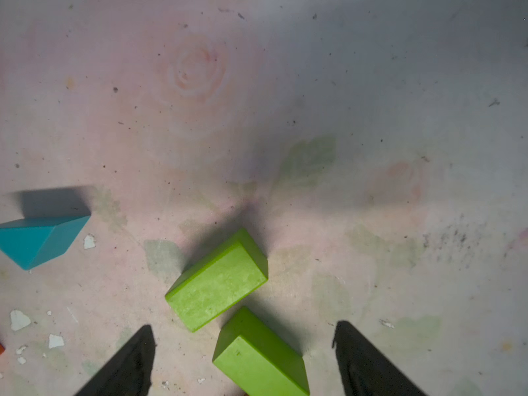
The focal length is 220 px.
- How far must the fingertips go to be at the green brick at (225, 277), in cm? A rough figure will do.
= 4
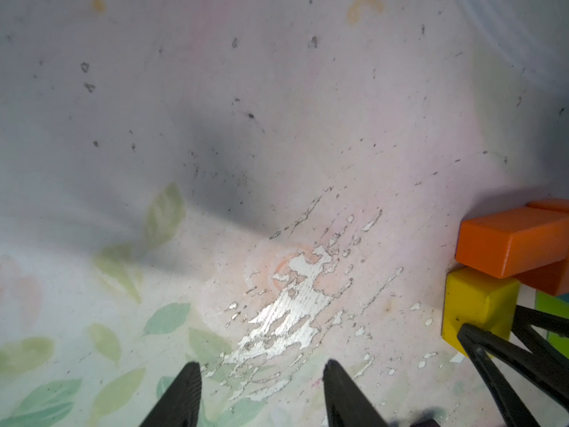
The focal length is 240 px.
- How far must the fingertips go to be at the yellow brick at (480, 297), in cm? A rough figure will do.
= 16
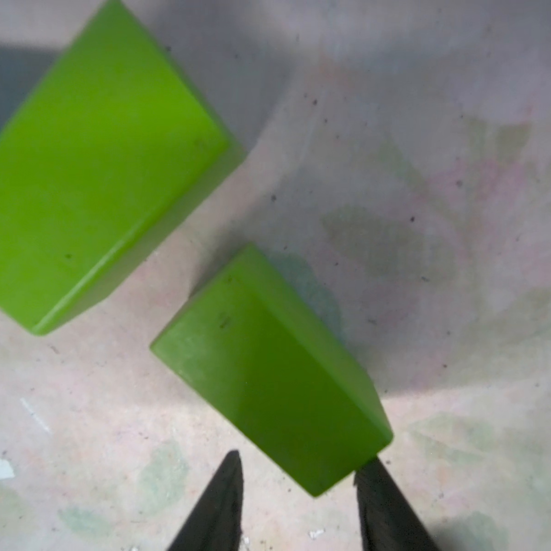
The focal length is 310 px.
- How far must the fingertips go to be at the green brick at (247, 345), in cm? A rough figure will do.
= 5
